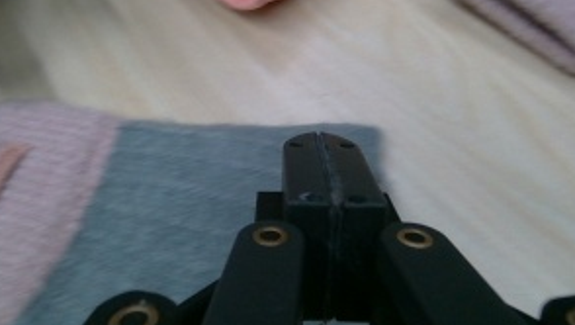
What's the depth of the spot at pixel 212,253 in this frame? 13.7 centimeters
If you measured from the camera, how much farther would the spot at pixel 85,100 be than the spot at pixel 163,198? 3.7 centimeters
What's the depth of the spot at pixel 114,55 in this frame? 19.4 centimeters
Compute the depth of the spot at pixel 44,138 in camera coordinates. 16.7 centimeters
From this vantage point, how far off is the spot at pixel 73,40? 19.9 centimeters
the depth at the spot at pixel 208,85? 18.3 centimeters
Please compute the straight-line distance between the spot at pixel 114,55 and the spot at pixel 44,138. 5.1 centimeters
